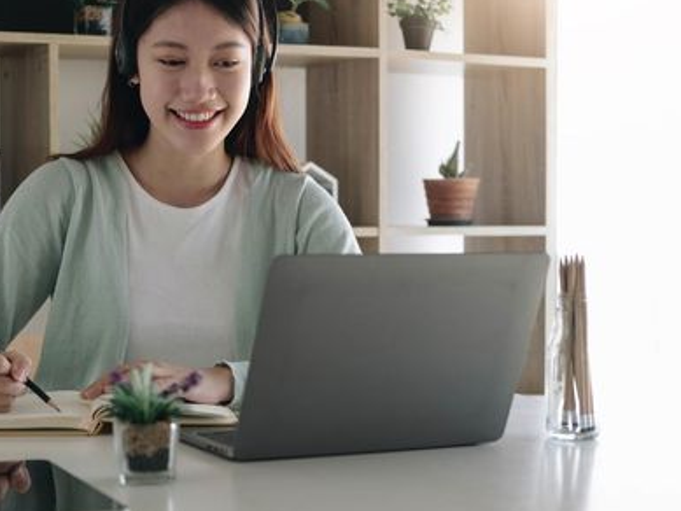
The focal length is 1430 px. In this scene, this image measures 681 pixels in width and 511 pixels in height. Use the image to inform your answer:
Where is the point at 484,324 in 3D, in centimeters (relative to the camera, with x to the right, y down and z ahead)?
(17, 8, 174)

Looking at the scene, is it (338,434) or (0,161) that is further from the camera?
(0,161)

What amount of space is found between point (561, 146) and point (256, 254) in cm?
219

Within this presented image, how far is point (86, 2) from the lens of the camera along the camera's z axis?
3.43m

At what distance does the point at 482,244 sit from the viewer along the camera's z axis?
427cm

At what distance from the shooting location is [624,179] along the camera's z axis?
4258 mm

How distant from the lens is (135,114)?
248 centimetres

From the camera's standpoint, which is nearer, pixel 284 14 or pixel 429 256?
pixel 429 256

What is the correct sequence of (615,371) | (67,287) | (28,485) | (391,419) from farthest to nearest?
(615,371) > (67,287) > (391,419) > (28,485)

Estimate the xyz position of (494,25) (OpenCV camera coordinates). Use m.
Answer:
(0.45, -0.67, 4.18)

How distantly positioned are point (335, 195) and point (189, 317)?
140 centimetres

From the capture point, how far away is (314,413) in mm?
1632

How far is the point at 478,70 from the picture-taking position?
13.7 feet

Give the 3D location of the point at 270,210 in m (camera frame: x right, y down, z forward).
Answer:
(-0.12, -0.08, 2.48)

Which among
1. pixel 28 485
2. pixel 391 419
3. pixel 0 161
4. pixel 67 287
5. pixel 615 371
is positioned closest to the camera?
pixel 28 485

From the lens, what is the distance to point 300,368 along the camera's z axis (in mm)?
1600

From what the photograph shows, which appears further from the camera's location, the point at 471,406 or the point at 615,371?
the point at 615,371

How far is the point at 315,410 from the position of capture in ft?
5.35

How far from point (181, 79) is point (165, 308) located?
15.6 inches

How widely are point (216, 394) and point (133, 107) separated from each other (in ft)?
2.21

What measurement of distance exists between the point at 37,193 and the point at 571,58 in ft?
8.01

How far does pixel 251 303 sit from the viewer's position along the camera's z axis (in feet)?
7.91

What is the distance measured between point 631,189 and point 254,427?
2.83 m
